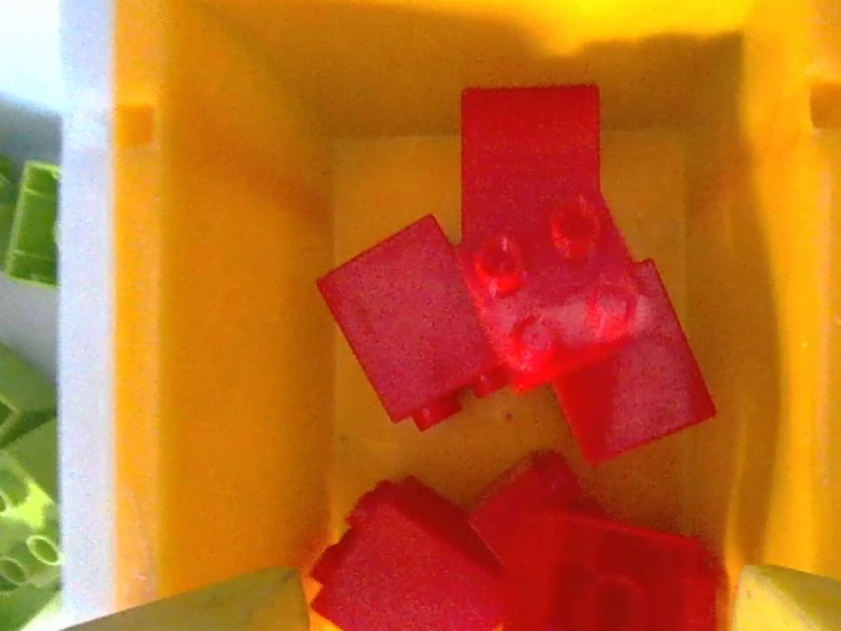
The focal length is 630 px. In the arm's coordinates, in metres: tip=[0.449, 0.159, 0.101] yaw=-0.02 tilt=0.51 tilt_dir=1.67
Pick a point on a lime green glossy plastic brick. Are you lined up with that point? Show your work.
Lime green glossy plastic brick: pixel (32, 237)
Spot straight below the gripper: (529, 542)
Error right in the picture ≈ -0.128 m
Error up in the picture ≈ 0.071 m
Picture right, in the arm's axes = (cos(yaw), sin(yaw)) = (cos(-0.02), sin(-0.02)) = (1.000, -0.020)
Picture up, in the arm's axes = (-sin(yaw), cos(yaw)) = (0.020, 1.000)
Move = error right × picture right + error up × picture up = -0.128 × (1.000, -0.020) + 0.071 × (0.020, 1.000) = (-0.127, 0.074) m
Target = tip + move = (0.449, 0.159) + (-0.127, 0.074) = (0.322, 0.233) m
Length of the move = √((-0.127)² + 0.074²) = 0.147 m
Lined up (within 0.02 m)? 0.147 ≥ 0.02, so no
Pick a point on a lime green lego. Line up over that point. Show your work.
Lime green lego: pixel (21, 391)
Spot straight below the gripper: (529, 542)
Error right in the picture ≈ -0.137 m
Error up in the picture ≈ 0.032 m
Picture right, in the arm's axes = (cos(yaw), sin(yaw)) = (cos(-0.02), sin(-0.02)) = (1.000, -0.020)
Picture up, in the arm's axes = (-sin(yaw), cos(yaw)) = (0.020, 1.000)
Move = error right × picture right + error up × picture up = -0.137 × (1.000, -0.020) + 0.032 × (0.020, 1.000) = (-0.136, 0.035) m
Target = tip + move = (0.449, 0.159) + (-0.136, 0.035) = (0.313, 0.194) m
Length of the move = √((-0.136)² + 0.035²) = 0.140 m
Lined up before the move (within 0.02 m)? 0.140 ≥ 0.02, so no
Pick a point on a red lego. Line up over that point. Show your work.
Red lego: pixel (412, 583)
Spot straight below the gripper: (529, 542)
Error right in the picture ≈ -0.028 m
Error up in the picture ≈ -0.013 m
Picture right, in the arm's axes = (cos(yaw), sin(yaw)) = (cos(-0.02), sin(-0.02)) = (1.000, -0.020)
Picture up, in the arm's axes = (-sin(yaw), cos(yaw)) = (0.020, 1.000)
Move = error right × picture right + error up × picture up = -0.028 × (1.000, -0.020) + (-0.013) × (0.020, 1.000) = (-0.028, -0.012) m
Target = tip + move = (0.449, 0.159) + (-0.028, -0.012) = (0.421, 0.147) m
Length of the move = √((-0.028)² + (-0.012)²) = 0.030 m
Lined up before the move (within 0.02 m)? 0.030 ≥ 0.02, so no
